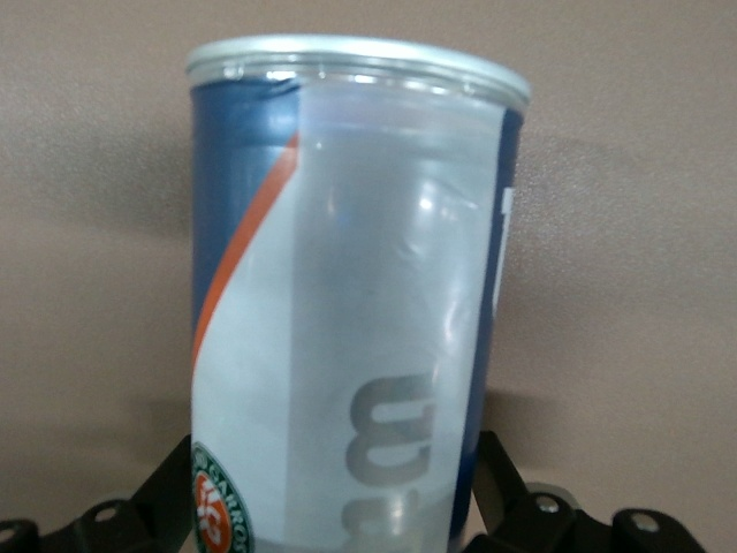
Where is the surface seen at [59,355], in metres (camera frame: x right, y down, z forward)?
(-0.113, 0.028, 0.159)

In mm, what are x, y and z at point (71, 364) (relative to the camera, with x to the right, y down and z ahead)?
(-108, 31, 160)

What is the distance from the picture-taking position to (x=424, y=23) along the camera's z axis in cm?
13.2

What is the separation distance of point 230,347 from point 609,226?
0.12 meters

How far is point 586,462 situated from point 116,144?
193mm

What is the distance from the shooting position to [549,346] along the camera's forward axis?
0.15 meters

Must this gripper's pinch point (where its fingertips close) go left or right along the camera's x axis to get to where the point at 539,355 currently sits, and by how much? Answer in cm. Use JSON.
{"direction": "right", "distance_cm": 6.7}

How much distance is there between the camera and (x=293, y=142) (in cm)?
8.4

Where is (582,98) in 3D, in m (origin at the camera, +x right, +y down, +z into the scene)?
(0.064, -0.054, 0.133)

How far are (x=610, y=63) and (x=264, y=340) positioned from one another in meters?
0.13

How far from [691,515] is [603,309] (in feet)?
0.28

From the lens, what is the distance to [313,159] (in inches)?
3.33

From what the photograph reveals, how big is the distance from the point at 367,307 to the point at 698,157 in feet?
0.39

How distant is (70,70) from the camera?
0.14 metres

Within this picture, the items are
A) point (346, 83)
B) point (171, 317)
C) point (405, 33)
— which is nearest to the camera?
point (346, 83)

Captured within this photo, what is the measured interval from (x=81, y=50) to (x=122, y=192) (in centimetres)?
4.5

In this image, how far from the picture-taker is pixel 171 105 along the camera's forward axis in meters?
0.14

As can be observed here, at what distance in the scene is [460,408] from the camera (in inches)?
4.23

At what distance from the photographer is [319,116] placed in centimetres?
8.3

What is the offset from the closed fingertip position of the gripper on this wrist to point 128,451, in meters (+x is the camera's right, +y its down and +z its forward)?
(-0.080, 0.005, 0.002)

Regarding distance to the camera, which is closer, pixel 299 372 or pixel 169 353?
pixel 299 372

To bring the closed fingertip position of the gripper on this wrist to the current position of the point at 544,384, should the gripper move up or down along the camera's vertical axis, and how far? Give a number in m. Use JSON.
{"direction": "up", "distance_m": 0.024}

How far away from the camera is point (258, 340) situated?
0.305 feet

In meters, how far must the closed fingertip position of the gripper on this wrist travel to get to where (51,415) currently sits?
0.11

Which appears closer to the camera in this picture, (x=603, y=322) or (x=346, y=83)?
(x=346, y=83)

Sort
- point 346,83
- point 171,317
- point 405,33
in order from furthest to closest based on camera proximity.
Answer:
point 171,317
point 405,33
point 346,83

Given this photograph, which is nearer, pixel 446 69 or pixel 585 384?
pixel 446 69
